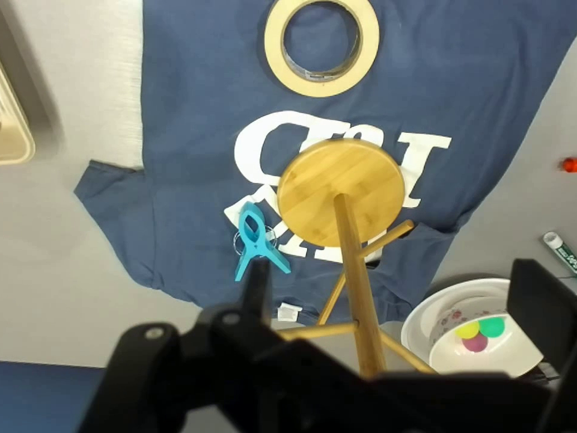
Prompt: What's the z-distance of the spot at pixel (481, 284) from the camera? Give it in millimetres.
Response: 669 mm.

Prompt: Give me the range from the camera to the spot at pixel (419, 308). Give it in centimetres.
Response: 68.4 cm.

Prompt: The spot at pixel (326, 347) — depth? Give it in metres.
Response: 0.808 m.

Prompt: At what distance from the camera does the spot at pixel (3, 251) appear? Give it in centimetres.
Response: 64.8 cm.

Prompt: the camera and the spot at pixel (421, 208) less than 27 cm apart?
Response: No.

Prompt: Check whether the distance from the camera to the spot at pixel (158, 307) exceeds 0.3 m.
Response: Yes.

